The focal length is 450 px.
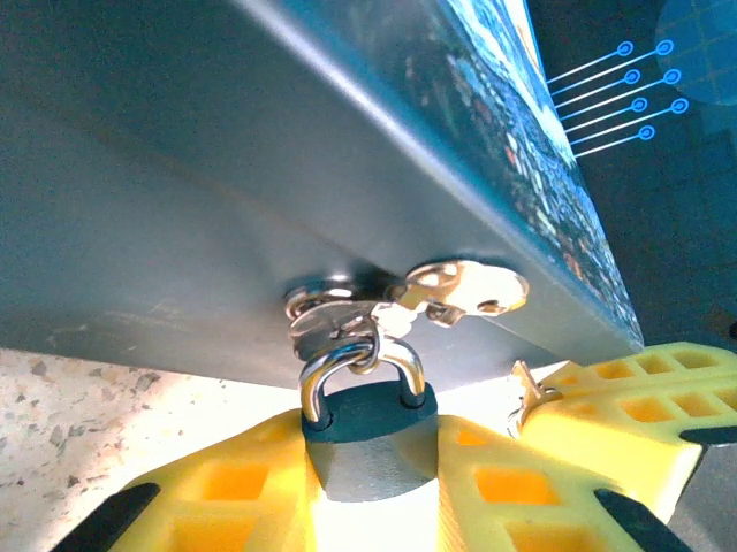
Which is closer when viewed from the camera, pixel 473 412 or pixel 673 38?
pixel 473 412

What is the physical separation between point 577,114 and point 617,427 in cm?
59.8

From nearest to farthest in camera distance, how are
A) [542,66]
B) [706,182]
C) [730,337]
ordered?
[730,337]
[706,182]
[542,66]

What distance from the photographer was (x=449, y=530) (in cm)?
6.6

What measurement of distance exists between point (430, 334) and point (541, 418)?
4.3 cm

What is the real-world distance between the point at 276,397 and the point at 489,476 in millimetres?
82

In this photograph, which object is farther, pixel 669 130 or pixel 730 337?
pixel 669 130

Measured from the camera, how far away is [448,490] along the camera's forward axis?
0.217 ft

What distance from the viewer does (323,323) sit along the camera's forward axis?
0.243 feet

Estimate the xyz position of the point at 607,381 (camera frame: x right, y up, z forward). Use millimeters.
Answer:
(69, -30, 128)

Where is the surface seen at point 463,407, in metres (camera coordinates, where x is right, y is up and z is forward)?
(0.048, -0.067, 0.226)

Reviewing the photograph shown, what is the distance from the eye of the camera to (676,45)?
0.532 metres

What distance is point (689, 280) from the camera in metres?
0.553

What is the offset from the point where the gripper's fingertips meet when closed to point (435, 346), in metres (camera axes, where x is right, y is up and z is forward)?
(0.016, 0.016, 0.022)

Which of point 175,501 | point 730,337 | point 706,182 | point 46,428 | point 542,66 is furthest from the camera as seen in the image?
point 542,66

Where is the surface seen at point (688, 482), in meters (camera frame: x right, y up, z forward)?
(0.074, -0.048, 0.103)

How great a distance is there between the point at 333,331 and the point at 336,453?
22mm

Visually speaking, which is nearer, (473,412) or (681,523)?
(681,523)

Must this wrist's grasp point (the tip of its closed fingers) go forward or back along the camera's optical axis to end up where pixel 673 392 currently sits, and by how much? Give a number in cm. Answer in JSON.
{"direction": "forward", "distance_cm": 2.5}

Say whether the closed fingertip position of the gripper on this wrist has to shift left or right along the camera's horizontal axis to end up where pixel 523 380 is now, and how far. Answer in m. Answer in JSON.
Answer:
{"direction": "right", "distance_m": 0.043}

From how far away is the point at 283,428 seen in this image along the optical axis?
0.271 ft

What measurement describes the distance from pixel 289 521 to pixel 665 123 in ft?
2.151

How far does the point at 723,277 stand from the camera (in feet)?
1.748

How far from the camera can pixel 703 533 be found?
0.103 m

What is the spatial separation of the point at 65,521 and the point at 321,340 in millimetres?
66

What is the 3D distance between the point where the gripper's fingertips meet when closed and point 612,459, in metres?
0.063

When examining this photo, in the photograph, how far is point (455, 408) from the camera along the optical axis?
0.219m
